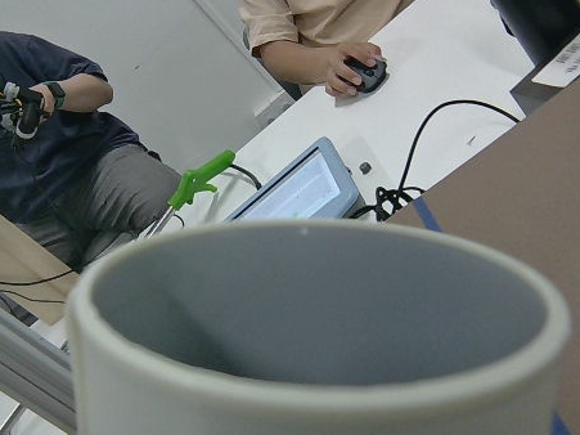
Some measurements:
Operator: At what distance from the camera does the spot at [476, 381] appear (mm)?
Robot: 89 mm
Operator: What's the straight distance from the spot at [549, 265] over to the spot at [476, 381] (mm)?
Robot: 356 mm
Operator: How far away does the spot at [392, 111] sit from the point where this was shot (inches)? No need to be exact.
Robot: 36 in
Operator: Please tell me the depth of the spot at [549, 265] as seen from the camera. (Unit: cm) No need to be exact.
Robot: 41 cm
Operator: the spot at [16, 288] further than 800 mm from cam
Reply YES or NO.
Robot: YES
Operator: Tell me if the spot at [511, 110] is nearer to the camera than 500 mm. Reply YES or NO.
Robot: NO
